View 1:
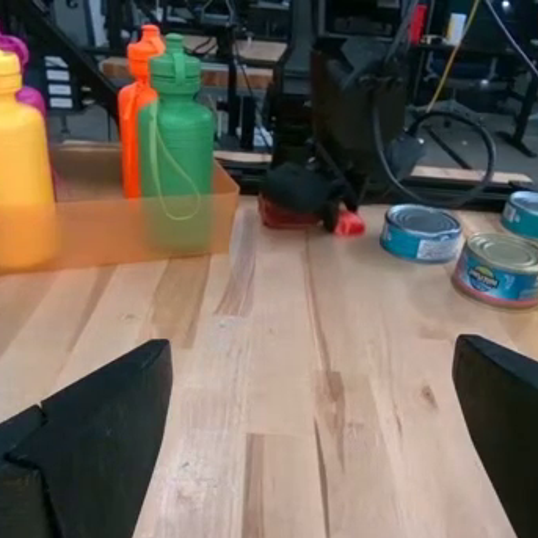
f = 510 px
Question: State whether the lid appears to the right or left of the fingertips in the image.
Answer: left

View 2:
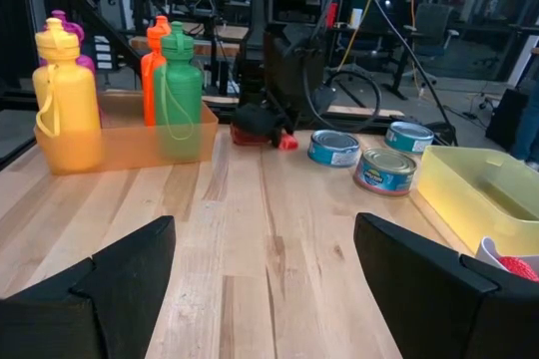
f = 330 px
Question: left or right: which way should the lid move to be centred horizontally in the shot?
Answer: right

